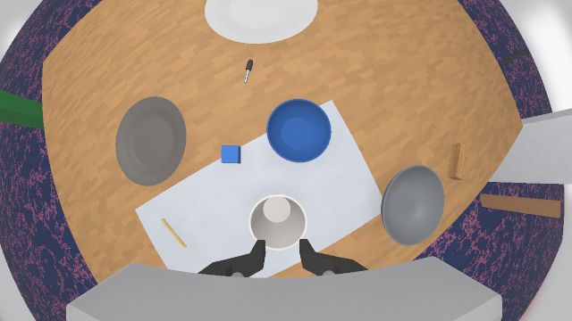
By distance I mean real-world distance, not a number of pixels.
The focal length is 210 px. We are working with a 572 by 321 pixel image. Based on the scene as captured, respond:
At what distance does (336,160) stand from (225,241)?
0.893ft

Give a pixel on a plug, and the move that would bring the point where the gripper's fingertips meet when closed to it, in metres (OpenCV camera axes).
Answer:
(248, 69), offset (-0.073, -0.239, 0.268)

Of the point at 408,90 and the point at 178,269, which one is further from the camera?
the point at 408,90

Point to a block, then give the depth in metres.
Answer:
[231, 154], 0.367 metres

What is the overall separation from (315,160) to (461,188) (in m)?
0.417

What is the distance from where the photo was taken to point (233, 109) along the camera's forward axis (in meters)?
0.402

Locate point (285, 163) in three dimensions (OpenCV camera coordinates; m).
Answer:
(-0.001, 0.006, 0.403)

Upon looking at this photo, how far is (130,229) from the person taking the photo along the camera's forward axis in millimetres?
377

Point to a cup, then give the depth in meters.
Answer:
(278, 221), 0.393 meters

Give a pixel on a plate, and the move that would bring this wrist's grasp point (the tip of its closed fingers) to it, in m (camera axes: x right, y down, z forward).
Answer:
(151, 141), offset (-0.281, -0.097, 0.255)

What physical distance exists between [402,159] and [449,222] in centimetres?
23.4

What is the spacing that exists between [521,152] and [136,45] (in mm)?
2008

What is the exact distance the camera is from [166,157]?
0.386 meters

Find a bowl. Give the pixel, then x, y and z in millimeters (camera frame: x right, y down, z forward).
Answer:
(298,130), at (25, -57, 403)

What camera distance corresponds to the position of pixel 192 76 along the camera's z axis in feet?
1.312

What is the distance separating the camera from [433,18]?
0.449 meters

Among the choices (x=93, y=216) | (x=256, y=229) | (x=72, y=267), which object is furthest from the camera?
(x=72, y=267)

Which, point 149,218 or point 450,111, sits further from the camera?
point 450,111

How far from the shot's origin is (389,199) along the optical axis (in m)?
0.407

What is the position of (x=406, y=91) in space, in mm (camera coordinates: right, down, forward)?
(282, -163, 427)

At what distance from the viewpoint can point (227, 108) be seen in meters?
0.402

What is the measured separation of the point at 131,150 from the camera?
37.9 centimetres
